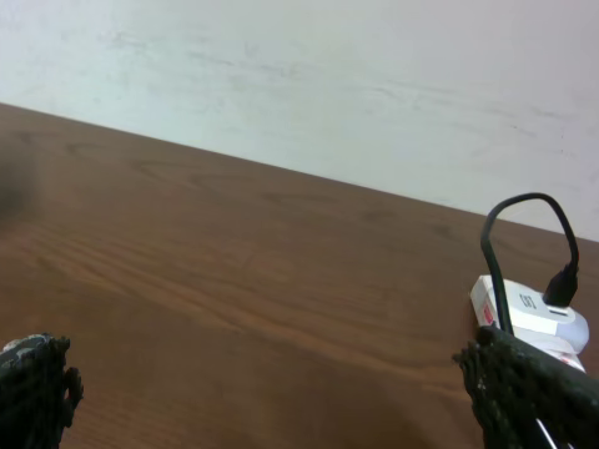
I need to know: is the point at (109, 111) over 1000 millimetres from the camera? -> no
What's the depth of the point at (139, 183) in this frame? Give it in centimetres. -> roughly 52.0 centimetres
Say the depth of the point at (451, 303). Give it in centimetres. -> roughly 41.4 centimetres
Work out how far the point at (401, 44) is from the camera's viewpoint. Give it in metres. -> roughly 0.542 metres
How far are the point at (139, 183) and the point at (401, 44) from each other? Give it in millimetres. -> roughly 390 millimetres
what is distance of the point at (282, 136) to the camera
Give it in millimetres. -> roughly 629 millimetres
